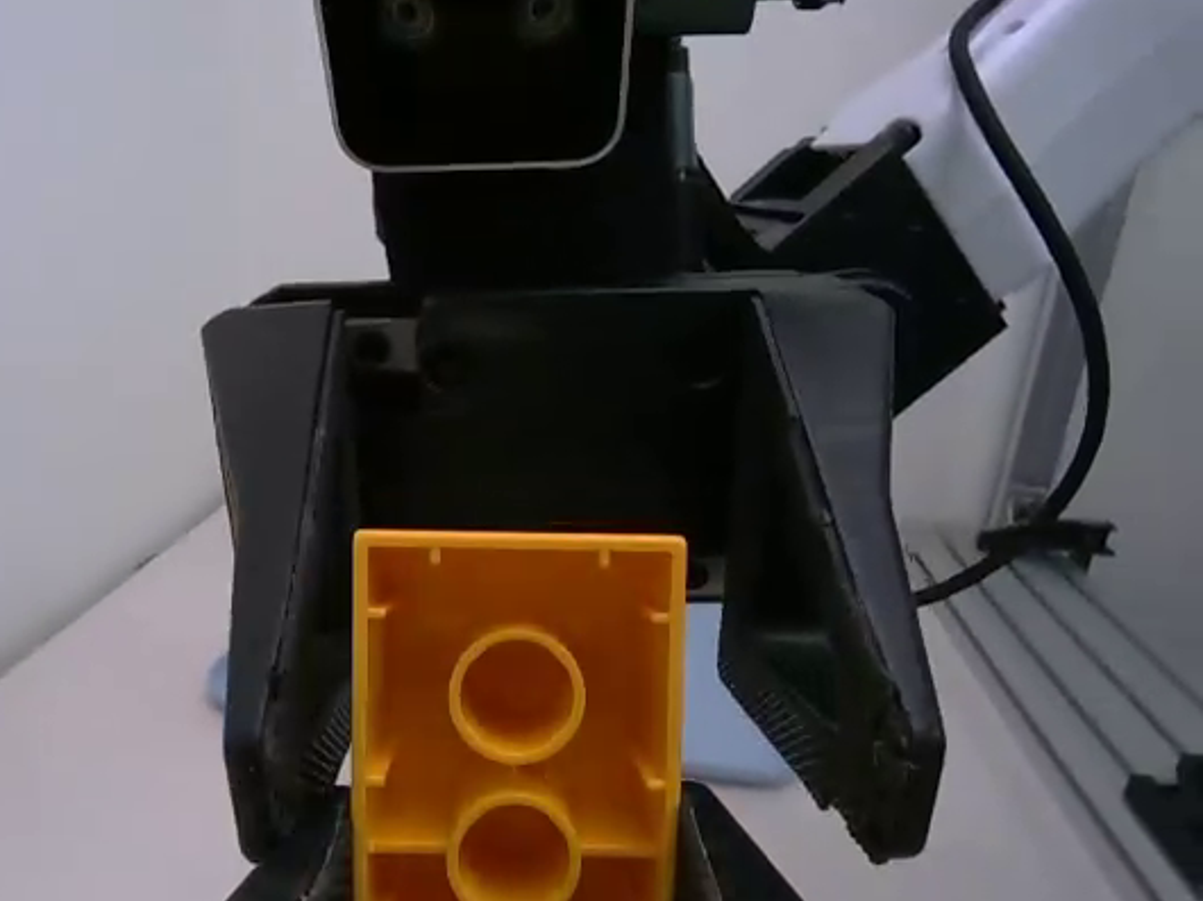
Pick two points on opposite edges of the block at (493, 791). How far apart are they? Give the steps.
Physical span ≈ 3.0 cm
Edge pixels: (354, 790), (679, 794)
Apparent span = sqrt((679 - 354)^2 + (794 - 790)^2) = 325 px
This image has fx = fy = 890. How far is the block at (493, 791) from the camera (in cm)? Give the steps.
Distance from the camera = focal length * physical span / apparent span = 890 * 3.0 / 325 = 8.2 cm
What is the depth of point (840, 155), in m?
0.235
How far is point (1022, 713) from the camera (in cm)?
59.9
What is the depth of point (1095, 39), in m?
0.211
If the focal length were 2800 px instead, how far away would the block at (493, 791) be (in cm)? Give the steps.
Distance from the camera = focal length * physical span / apparent span = 2800 * 3.0 / 325 = 25.8 cm
